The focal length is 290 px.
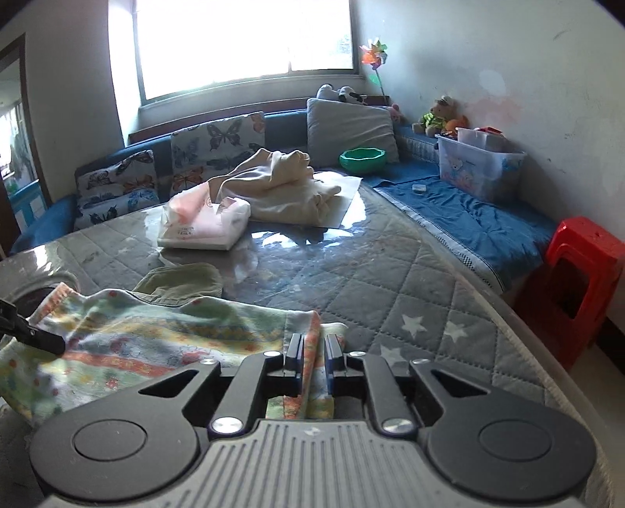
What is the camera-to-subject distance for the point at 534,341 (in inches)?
7.64

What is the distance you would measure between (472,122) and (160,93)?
8.335 ft

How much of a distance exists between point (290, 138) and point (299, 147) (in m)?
0.090

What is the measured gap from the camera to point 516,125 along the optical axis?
3.442ft

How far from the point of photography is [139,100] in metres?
1.916

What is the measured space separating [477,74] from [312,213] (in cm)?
156.8

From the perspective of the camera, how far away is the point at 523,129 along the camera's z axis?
3.331 ft

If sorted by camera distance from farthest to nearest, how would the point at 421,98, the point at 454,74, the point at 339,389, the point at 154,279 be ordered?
the point at 421,98 → the point at 454,74 → the point at 154,279 → the point at 339,389

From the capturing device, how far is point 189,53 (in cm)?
191.1

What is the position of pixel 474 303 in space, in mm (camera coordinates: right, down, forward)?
(153, 31, 243)

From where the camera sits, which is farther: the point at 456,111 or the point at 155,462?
the point at 456,111

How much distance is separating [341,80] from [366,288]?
2713 millimetres

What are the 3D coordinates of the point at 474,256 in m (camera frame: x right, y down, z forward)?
(0.516, -0.043, 0.824)

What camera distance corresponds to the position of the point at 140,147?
153.4 cm

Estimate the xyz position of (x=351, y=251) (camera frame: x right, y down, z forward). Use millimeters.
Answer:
(45, -21, 332)

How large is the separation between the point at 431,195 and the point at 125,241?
121.6 centimetres

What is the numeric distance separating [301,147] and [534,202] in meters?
1.449

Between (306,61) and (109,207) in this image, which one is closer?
(109,207)

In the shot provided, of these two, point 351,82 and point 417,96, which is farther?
point 351,82

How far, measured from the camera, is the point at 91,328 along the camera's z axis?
0.697ft

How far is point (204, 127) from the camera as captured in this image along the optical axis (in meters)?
1.543

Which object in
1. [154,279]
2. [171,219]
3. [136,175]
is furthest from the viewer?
[136,175]

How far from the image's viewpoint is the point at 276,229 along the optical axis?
0.391 m
